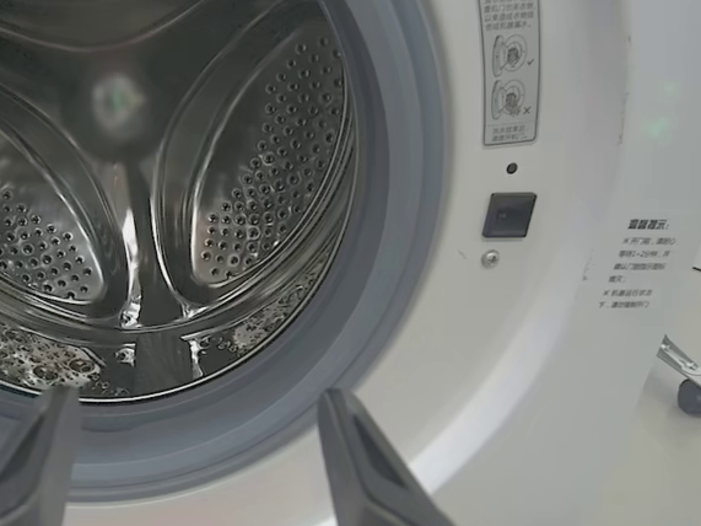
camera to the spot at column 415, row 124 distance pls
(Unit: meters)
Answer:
Somewhere near 0.282 m.
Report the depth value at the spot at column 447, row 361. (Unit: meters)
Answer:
Around 0.331 m.
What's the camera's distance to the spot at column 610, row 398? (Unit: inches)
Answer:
The camera is 14.0 in from the spot at column 610, row 398.
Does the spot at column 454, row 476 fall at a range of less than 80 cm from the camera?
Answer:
Yes
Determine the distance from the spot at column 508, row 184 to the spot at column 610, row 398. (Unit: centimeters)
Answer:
Somewhere around 13.7 cm.
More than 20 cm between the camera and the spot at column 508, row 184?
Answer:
Yes
